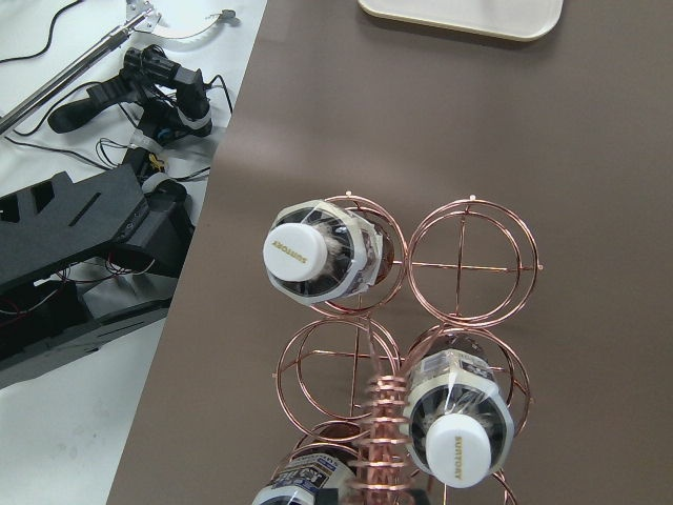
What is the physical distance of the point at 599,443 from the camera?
52.3cm

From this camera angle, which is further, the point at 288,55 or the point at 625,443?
the point at 288,55

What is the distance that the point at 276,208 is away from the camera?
0.583 metres

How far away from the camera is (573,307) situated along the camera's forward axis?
541mm

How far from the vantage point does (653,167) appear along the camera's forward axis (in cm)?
54.8

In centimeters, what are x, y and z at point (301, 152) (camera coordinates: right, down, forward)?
(-4.3, -12.4, 58.7)

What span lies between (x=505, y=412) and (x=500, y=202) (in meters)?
0.333

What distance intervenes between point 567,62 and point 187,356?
1.840 feet

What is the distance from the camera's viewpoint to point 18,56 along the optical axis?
744 mm

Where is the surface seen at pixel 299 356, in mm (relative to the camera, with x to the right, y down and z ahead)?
(-43, 115, 556)

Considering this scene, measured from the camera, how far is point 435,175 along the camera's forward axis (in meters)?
0.571

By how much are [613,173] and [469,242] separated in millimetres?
179

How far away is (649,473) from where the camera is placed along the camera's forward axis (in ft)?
1.692

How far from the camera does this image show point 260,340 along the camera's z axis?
0.568 m

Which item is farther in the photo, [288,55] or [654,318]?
[288,55]

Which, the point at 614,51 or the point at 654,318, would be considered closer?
the point at 654,318

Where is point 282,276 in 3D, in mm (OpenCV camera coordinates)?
(-33, 12, 292)

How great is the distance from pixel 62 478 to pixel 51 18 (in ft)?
2.157

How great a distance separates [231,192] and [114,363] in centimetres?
25.1

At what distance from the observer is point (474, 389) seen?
0.276 meters

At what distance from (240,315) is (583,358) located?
1.268 feet
